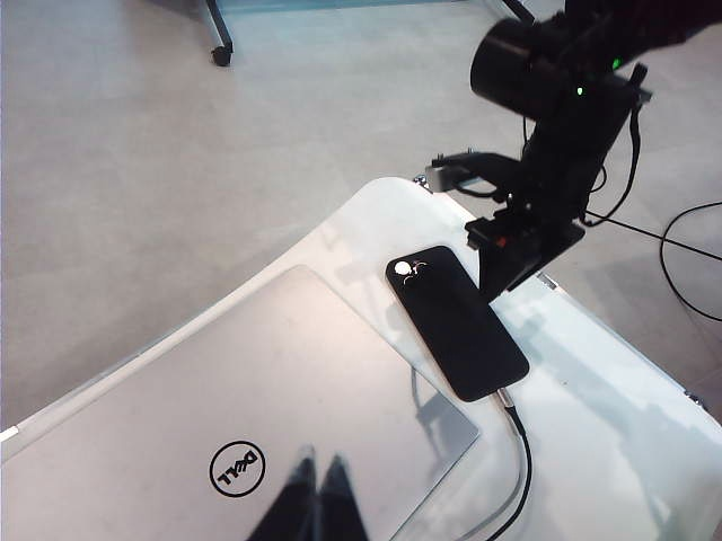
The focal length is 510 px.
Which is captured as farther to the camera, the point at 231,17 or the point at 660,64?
the point at 660,64

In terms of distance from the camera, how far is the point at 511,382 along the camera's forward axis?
1.561ft

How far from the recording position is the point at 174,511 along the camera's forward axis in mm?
359

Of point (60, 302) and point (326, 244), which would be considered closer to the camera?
point (326, 244)

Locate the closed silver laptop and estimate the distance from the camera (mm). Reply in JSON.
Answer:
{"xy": [238, 418], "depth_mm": 402}

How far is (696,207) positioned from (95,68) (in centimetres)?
201.9

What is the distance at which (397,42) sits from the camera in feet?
6.73

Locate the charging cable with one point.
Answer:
(529, 464)

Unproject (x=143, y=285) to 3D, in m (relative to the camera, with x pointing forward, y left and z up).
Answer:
(1.247, 0.550, -0.034)

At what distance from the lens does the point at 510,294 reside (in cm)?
54.1

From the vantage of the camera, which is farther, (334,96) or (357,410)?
(334,96)

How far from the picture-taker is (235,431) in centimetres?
39.6

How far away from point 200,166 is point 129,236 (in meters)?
0.31

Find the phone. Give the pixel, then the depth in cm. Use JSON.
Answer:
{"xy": [457, 321], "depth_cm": 50.1}

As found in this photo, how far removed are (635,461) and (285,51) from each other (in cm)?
183.0

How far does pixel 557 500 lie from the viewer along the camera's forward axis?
42.3 centimetres

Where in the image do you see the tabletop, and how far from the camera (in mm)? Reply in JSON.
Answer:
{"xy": [609, 395], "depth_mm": 488}

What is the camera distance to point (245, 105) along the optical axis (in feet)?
5.54

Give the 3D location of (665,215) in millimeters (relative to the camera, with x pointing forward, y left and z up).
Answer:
(1636, -935, 178)

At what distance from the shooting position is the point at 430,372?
0.47 meters

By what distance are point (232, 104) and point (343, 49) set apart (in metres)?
0.54
